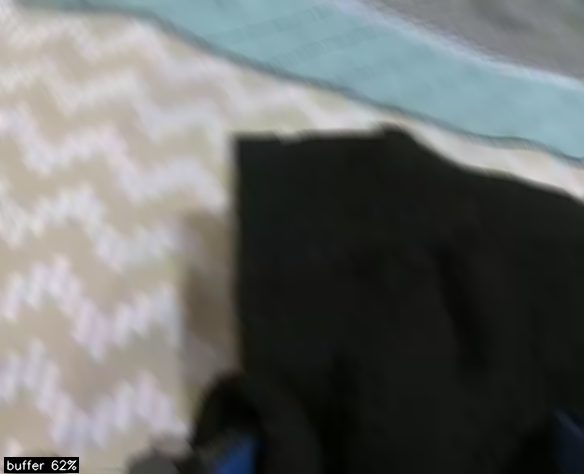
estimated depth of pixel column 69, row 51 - 25.7 cm
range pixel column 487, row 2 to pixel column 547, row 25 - 5.0 cm
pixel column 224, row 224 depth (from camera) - 23.6 cm
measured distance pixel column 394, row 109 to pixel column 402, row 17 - 8.2 cm
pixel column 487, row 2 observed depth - 39.3 cm
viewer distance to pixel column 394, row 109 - 31.2 cm
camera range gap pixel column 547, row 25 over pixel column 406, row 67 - 6.8 cm
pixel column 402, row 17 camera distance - 35.7 cm
